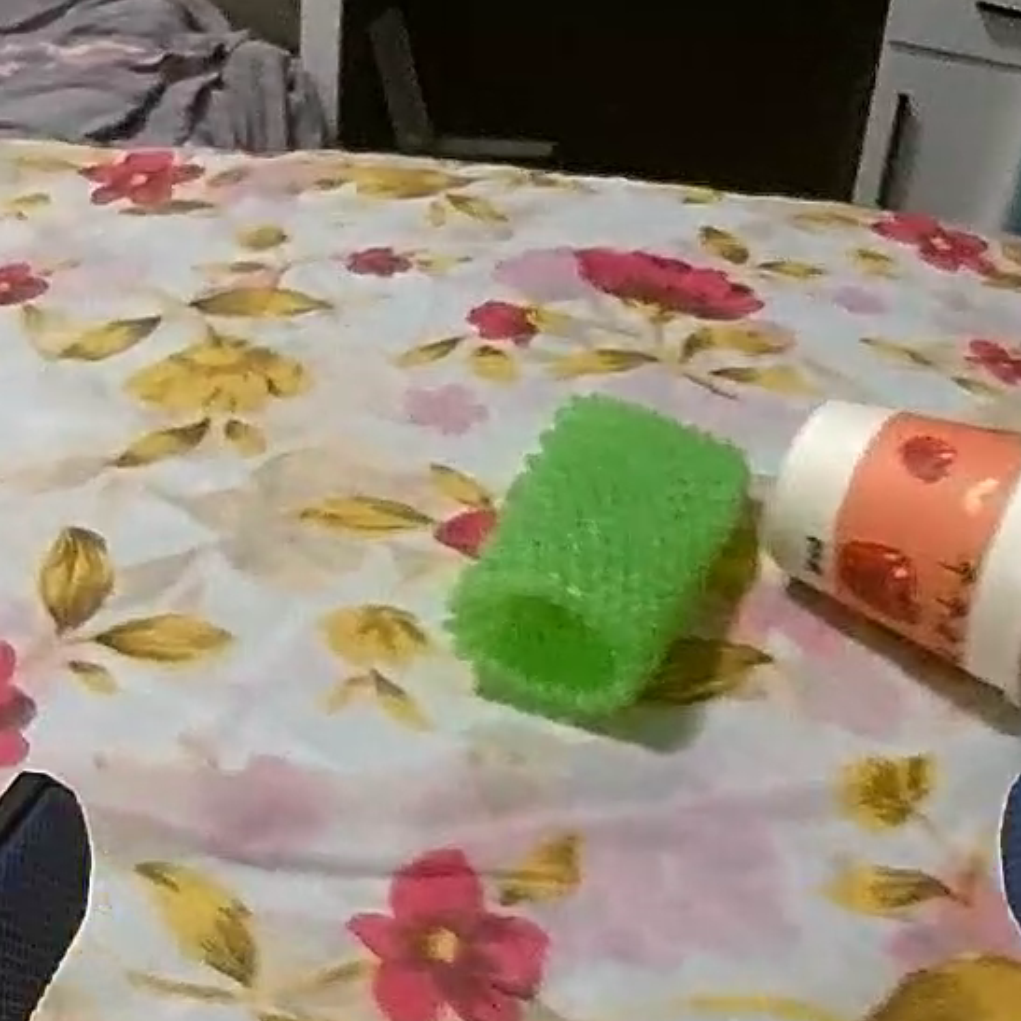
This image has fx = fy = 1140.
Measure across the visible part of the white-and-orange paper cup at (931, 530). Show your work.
True size ≈ 5.9 cm
Opposite edges: (895, 635), (968, 423)
Size in pixels = √((968 - 895)² + (635 - 423)²) = 224 px
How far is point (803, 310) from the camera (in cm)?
49.5
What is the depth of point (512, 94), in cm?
163.8
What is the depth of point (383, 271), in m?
0.488
